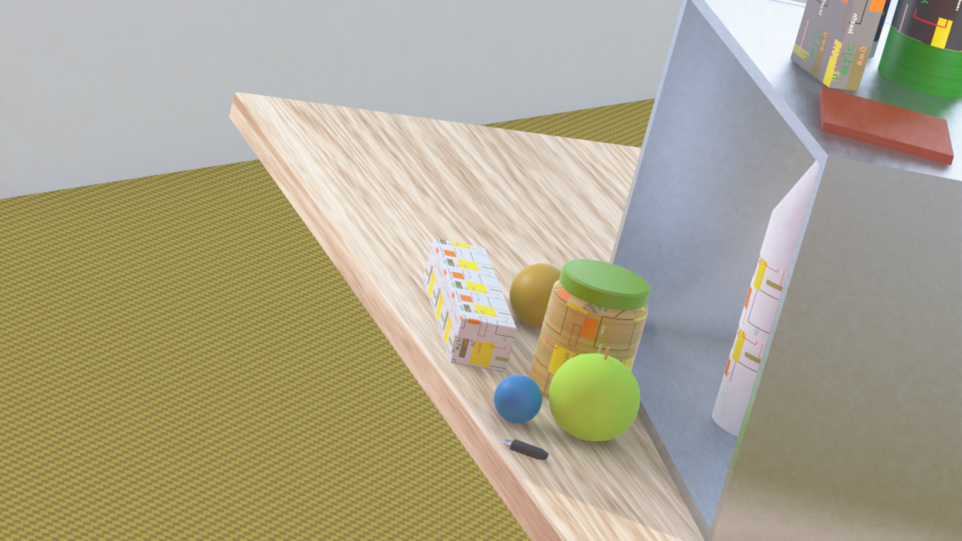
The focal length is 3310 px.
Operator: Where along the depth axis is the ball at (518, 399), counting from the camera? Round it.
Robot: 2.7 m.
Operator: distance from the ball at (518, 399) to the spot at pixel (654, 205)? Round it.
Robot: 0.3 m.
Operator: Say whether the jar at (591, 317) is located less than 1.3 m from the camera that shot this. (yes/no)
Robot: No.
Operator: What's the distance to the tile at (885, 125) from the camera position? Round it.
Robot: 2.5 m.
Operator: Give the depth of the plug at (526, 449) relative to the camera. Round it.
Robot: 2.6 m.
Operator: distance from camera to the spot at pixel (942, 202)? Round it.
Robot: 2.5 m.
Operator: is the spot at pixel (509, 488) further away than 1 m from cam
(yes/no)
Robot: Yes.
